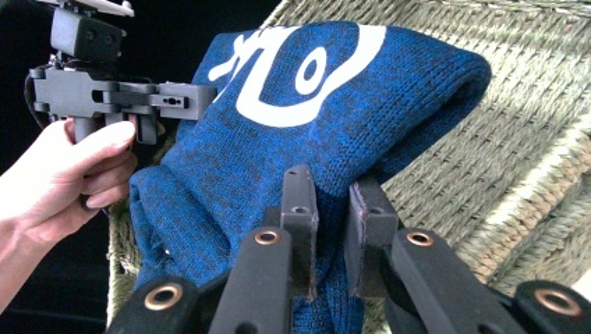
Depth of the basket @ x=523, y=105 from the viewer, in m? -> I'd estimate 0.215m.
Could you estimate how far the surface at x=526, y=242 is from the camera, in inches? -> Estimated at 4.7in.
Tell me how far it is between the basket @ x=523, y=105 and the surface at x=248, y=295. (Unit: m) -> About 0.246m, straight-line.
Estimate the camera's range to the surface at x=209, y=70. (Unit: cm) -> Roughly 23.9cm from the viewpoint.
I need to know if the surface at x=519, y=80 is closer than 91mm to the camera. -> no
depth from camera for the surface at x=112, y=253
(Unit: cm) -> Roughly 24.1cm from the viewpoint.
